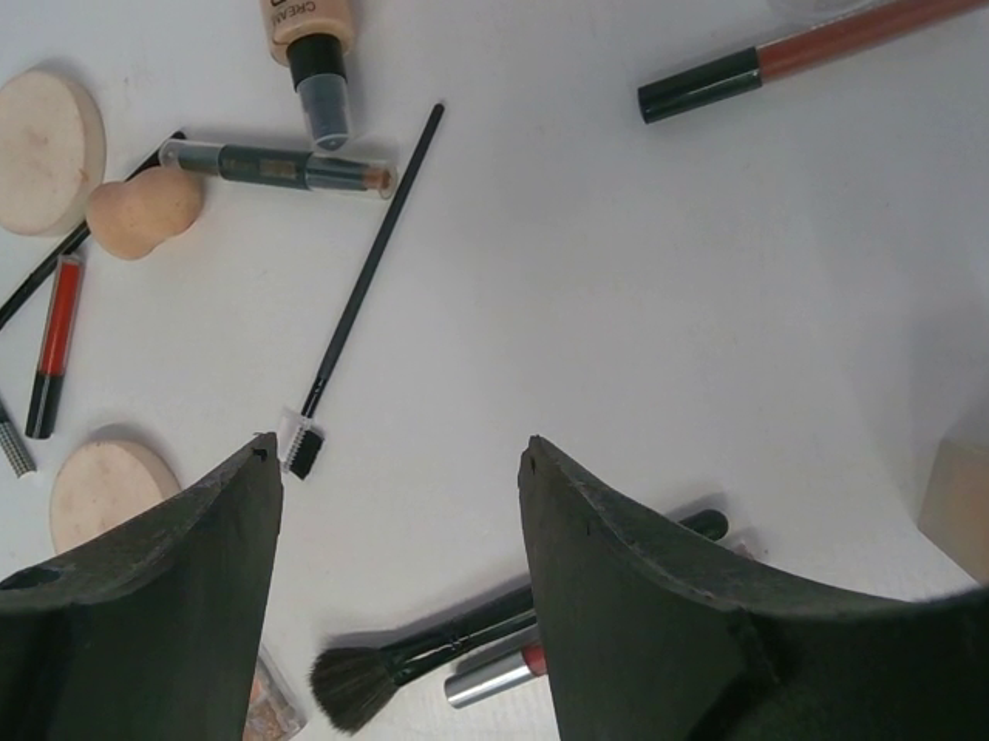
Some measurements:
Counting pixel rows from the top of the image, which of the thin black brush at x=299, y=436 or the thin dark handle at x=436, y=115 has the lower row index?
The thin dark handle.
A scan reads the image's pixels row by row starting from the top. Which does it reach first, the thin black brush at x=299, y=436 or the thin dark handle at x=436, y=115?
The thin dark handle.
